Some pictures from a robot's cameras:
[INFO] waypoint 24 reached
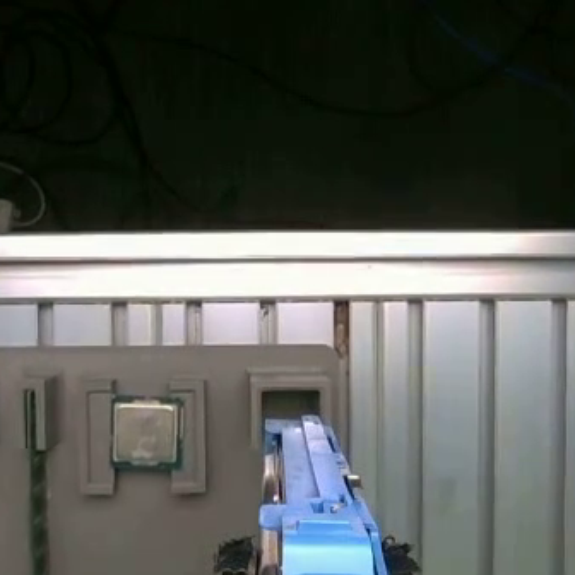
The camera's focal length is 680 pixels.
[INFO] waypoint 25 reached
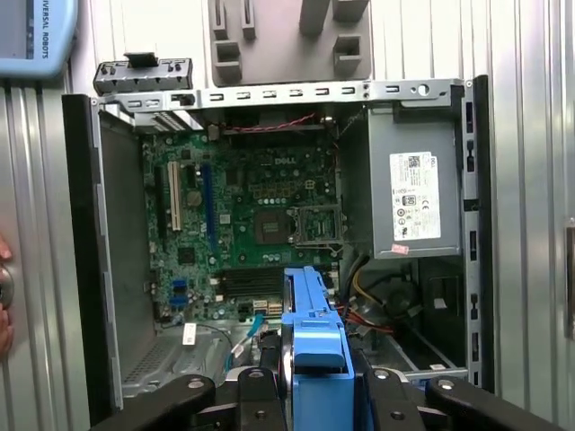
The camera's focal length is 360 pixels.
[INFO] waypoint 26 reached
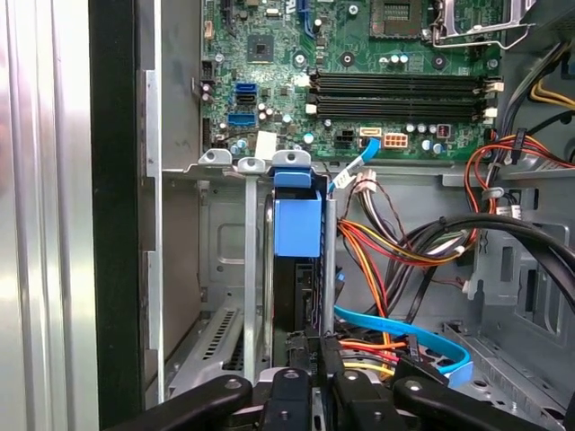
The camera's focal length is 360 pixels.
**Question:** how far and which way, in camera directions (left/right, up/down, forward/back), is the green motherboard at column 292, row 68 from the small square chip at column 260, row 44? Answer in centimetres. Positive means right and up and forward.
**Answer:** +2.6, -1.8, +0.2

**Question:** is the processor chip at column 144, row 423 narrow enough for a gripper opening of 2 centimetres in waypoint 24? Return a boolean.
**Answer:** False

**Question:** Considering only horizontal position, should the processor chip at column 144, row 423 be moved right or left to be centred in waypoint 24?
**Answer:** right

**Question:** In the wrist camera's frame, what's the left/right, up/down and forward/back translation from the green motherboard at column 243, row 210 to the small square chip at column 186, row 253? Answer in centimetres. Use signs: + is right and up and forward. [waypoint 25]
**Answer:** -7.2, -5.5, -0.1

